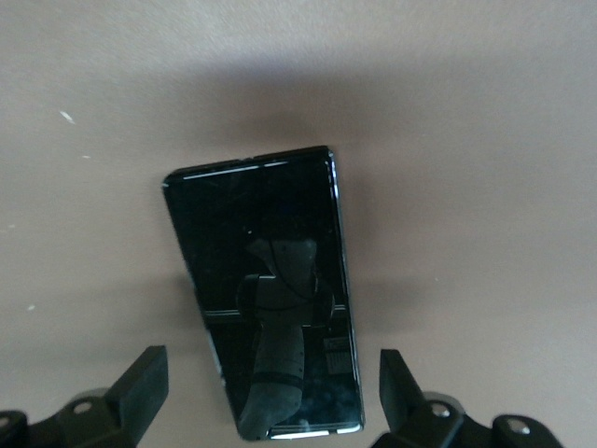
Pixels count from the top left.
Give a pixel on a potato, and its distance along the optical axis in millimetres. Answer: Potato not visible
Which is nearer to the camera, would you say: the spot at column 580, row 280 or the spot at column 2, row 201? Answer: spot at column 2, row 201
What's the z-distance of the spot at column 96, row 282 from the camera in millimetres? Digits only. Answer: 173
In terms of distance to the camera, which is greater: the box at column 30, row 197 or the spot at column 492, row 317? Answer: Can't see any box
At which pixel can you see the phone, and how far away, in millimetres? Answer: column 263, row 285, 164mm
